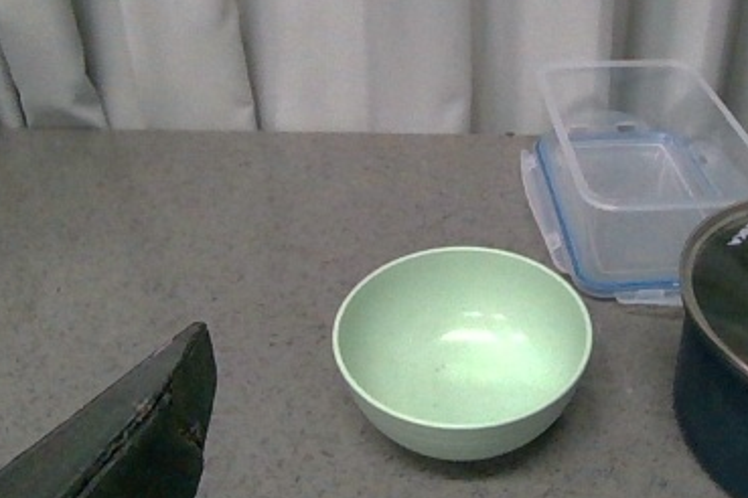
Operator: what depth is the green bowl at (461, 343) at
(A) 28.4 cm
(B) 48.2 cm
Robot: B
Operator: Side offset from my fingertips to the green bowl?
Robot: Left: 1.1 cm
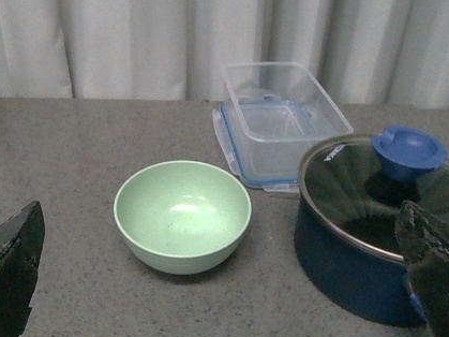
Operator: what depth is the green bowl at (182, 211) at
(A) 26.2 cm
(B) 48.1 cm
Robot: B
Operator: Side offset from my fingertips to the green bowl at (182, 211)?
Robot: Left: 0.3 cm
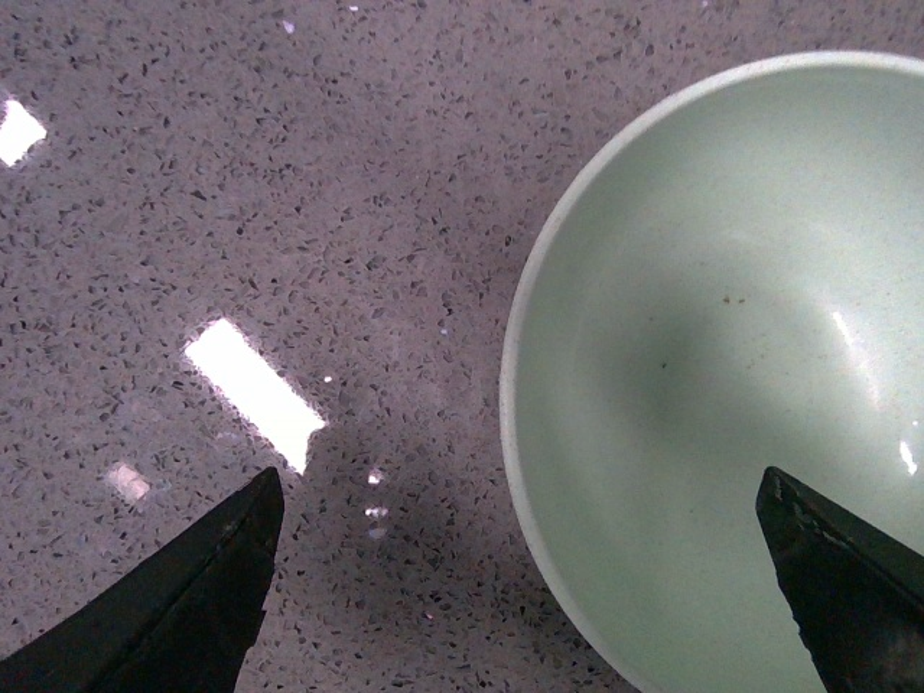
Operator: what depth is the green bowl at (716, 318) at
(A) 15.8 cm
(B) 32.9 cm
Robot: A
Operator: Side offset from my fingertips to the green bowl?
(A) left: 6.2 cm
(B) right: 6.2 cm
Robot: B
